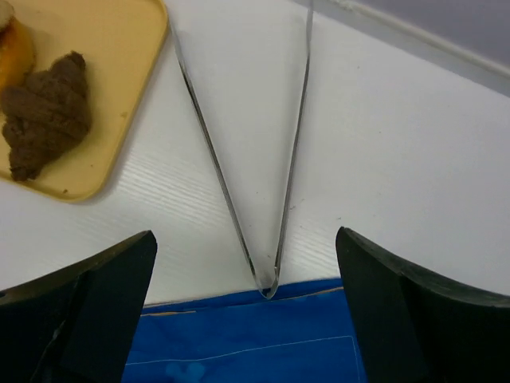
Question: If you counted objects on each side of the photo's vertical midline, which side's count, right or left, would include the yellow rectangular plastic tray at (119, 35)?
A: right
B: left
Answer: B

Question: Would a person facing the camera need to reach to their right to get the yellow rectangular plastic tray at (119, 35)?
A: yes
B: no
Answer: A

